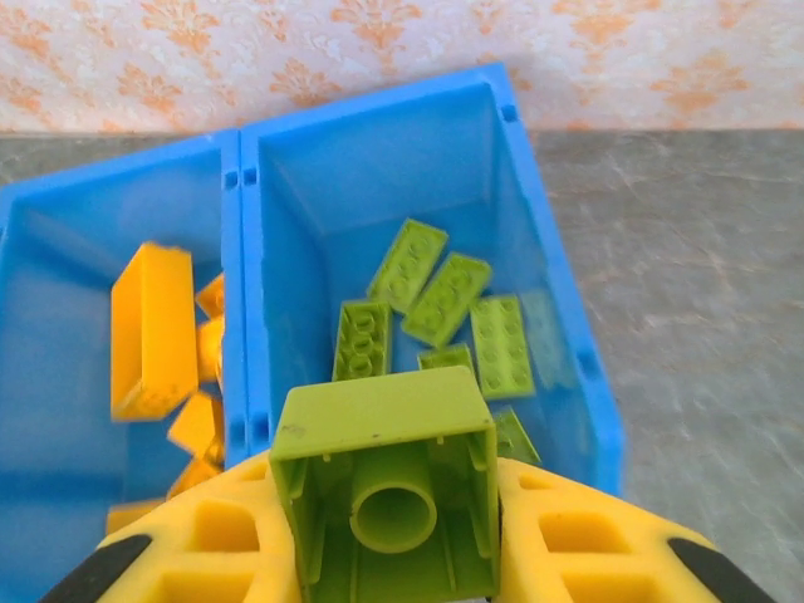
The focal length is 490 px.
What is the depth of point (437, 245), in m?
0.341
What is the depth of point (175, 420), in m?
0.331
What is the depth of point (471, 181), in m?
0.336
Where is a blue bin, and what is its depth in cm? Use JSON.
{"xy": [73, 225], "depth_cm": 31.1}
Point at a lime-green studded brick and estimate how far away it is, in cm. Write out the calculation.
Location: (411, 258)
Opposite edges: (388, 300), (428, 226)
Apparent size = sqrt((428 - 388)^2 + (300 - 226)^2) = 84 px
Real size: about 6.0 cm
Distance from the camera = focal length * real size / apparent size = 490 * 6.0 / 84 = 35.0 cm
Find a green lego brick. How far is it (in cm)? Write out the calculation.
Location: (383, 461)
Opposite edges: (282, 502), (495, 479)
Apparent size = sqrt((495 - 282)^2 + (502 - 479)^2) = 214 px
Real size: about 3.0 cm
Distance from the camera = focal length * real size / apparent size = 490 * 3.0 / 214 = 6.9 cm
